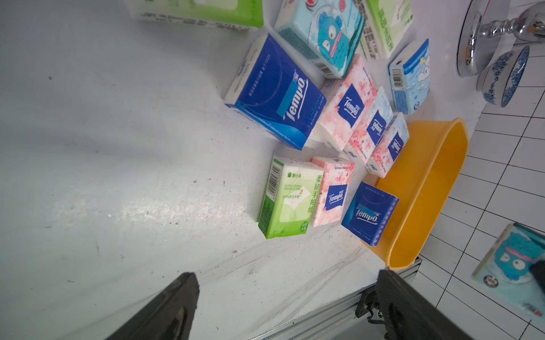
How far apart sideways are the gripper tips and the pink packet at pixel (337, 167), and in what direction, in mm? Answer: 64mm to the right
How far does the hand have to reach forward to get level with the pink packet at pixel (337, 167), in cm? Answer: ~12.4cm
